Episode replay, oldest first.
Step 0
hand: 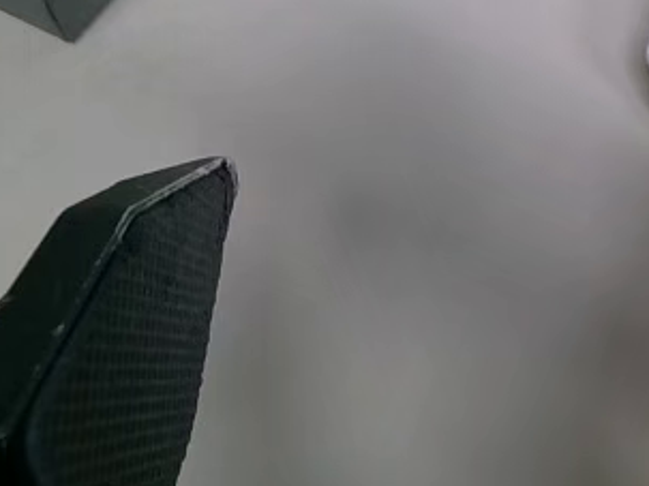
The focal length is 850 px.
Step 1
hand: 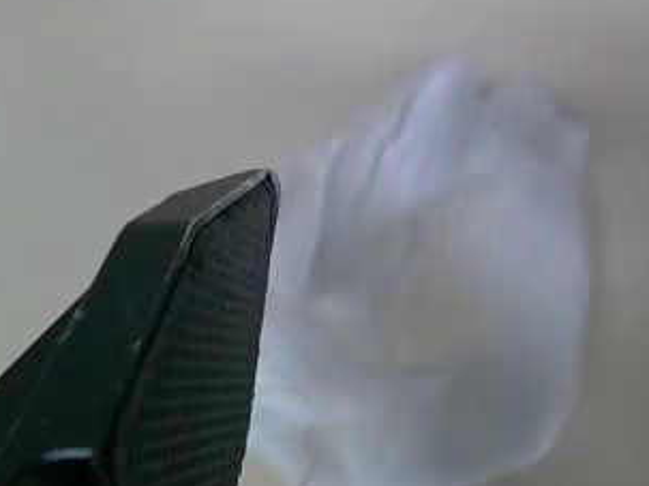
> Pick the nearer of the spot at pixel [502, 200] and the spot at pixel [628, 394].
the spot at pixel [628, 394]
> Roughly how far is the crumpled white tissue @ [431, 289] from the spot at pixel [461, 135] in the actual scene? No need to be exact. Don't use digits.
three centimetres
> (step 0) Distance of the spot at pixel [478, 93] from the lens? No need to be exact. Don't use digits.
seventeen centimetres
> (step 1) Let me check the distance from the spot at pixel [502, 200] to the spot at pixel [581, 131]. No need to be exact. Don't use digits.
two centimetres
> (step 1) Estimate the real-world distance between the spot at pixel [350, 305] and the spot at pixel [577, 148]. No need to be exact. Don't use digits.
five centimetres
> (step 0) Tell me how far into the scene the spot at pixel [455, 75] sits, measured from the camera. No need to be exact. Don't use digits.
seventeen centimetres
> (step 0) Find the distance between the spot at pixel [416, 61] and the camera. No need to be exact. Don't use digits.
seventeen centimetres
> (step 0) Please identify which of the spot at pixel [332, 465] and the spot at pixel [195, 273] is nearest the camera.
the spot at pixel [195, 273]
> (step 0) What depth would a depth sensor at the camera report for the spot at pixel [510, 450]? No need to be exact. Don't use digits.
fourteen centimetres
